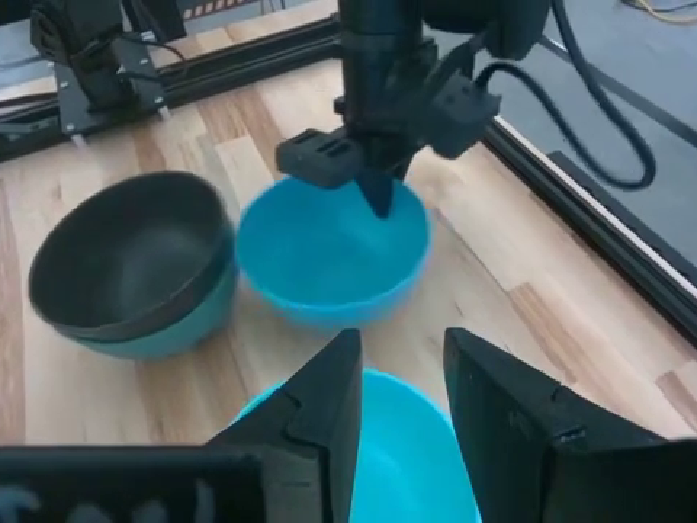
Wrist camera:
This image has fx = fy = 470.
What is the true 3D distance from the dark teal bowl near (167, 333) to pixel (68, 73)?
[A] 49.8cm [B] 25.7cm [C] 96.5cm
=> [A]
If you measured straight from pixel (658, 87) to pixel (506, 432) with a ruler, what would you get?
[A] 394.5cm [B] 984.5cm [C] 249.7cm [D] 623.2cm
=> [C]
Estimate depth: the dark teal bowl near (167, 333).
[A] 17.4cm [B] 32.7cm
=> [B]
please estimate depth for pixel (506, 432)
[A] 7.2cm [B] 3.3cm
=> [A]
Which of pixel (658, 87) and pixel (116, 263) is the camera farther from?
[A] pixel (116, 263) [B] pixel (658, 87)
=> [B]
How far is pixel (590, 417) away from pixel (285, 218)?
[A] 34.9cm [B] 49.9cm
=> [A]
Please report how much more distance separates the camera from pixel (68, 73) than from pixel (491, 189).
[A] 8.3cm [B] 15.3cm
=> [B]
